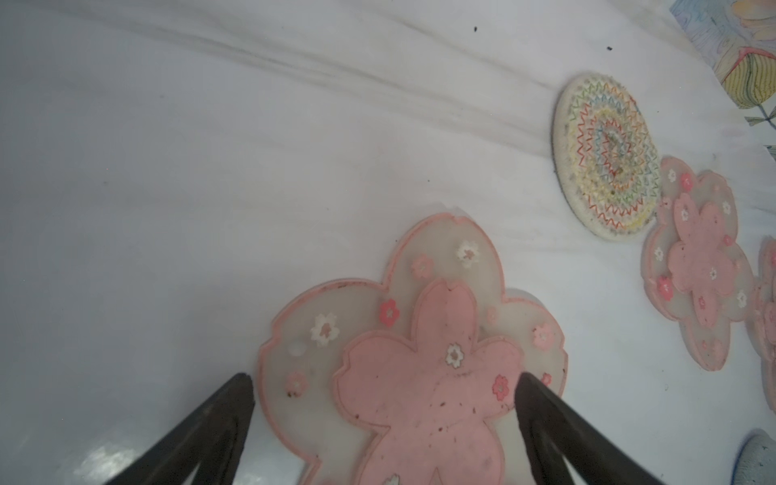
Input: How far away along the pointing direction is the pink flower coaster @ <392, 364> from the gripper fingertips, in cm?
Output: 2.2 cm
